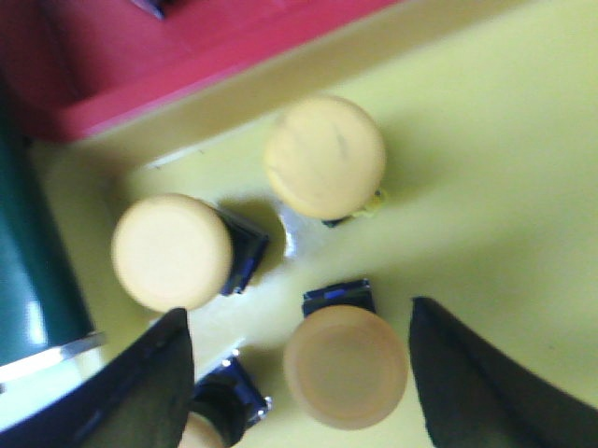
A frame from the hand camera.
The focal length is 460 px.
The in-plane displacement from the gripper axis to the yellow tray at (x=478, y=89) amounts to 0.08 m to the right and 0.05 m up.
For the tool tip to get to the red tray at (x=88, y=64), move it 0.11 m to the left, 0.06 m up and 0.14 m forward.
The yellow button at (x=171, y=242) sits 0.06 m from the gripper's fingertips.
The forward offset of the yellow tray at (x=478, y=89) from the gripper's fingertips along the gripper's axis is 0.12 m.
